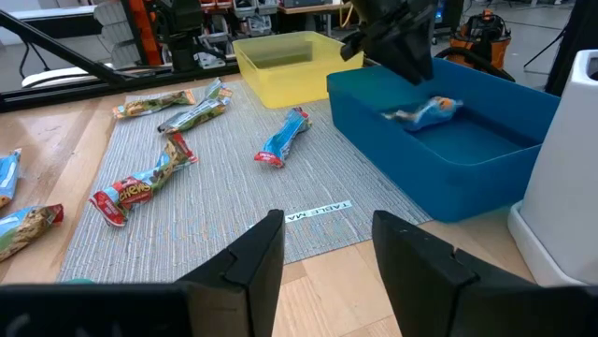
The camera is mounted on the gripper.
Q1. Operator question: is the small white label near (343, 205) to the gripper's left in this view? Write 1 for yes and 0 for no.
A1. 0

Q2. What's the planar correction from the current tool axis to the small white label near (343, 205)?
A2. It's 3.2 centimetres to the right and 8.2 centimetres down in the gripper's frame.

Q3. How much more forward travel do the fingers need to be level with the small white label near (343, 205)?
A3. Around 17.5 centimetres to go.

